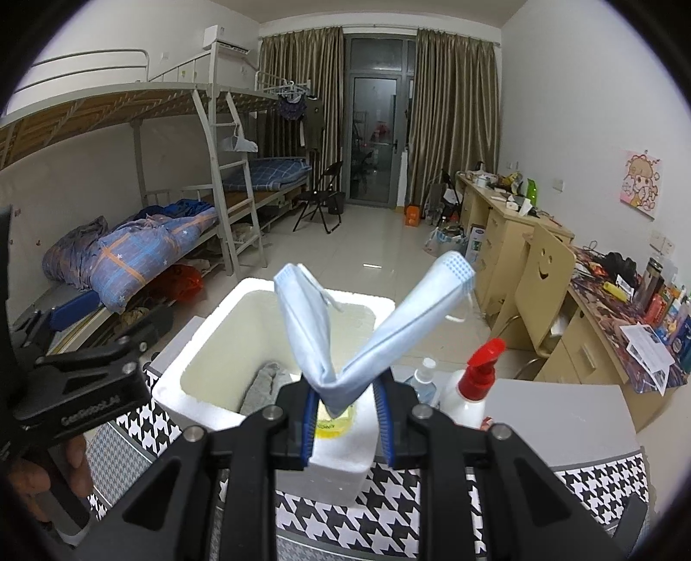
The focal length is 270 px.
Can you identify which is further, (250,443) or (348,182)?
(348,182)

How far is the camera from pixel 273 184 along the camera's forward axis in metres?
2.615

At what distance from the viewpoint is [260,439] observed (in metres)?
0.064

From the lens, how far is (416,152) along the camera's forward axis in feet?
9.658

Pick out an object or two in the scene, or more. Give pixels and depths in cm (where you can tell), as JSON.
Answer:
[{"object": "worktop", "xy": [561, 409]}, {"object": "spray bottle", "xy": [470, 389], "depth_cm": 18.1}, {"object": "blue face mask", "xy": [341, 380], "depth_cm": 9.3}]

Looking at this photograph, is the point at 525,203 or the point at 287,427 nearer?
the point at 287,427

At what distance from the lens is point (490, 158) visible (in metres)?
2.716

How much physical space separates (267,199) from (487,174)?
230.2cm

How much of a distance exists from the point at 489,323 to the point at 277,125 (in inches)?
139.43

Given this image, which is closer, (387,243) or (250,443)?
(250,443)

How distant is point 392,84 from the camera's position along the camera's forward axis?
8.775 feet

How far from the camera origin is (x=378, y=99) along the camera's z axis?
2833mm

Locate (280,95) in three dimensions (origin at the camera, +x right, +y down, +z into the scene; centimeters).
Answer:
(-65.1, -198.3, 203.2)

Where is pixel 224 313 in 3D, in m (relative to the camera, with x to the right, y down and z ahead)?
(-0.119, 0.019, 0.240)

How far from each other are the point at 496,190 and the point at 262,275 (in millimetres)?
2193

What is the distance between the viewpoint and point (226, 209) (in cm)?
149.9

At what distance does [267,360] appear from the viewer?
0.326 m

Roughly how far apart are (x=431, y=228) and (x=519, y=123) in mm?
1732
